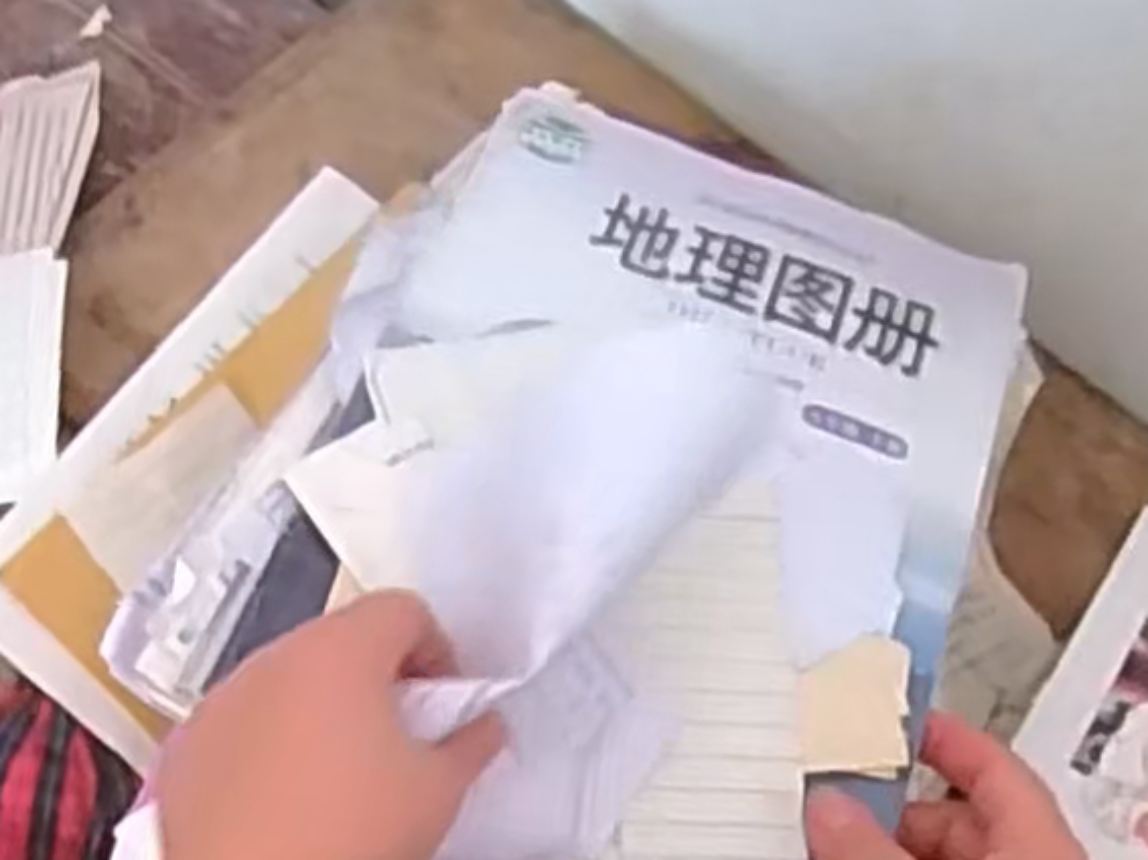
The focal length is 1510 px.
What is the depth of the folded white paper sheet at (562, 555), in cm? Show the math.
Opposite edges: (724, 332), (406, 720)
Real size ~ 14.7 cm
Size in the image = sqrt((724 - 406)**2 + (720 - 332)**2) = 502 px
Distance from the camera = focal length * real size / size in the image = 1510 * 14.7 / 502 = 44.2 cm
